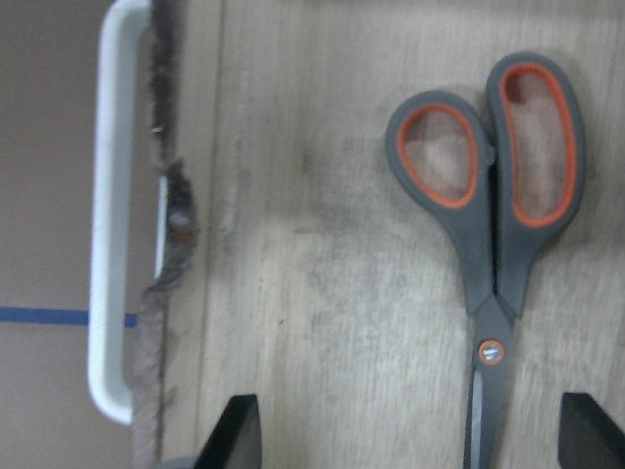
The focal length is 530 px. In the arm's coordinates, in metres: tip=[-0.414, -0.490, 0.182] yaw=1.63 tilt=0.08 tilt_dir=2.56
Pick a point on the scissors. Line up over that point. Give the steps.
Scissors: pixel (511, 209)
Where the gripper would land: (394, 336)
Error right in the image ≈ 0.046 m
Error up in the image ≈ 0.054 m
Image right, in the arm's axes = (cos(yaw), sin(yaw)) = (cos(1.63), sin(1.63)) = (-0.059, 0.998)
Image up, in the arm's axes = (-sin(yaw), cos(yaw)) = (-0.998, -0.059)
Move = error right * image right + error up * image up = 0.046 * (-0.059, 0.998) + 0.054 * (-0.998, -0.059) = (-0.057, 0.043) m
New position = tip + move = (-0.414, -0.490) + (-0.057, 0.043) = (-0.471, -0.447) m
Distance to move = sqrt((-0.057)^2 + 0.043^2) = 0.071 m
Lined up to begin with (within 0.02 m)? 0.071 >= 0.02, so no
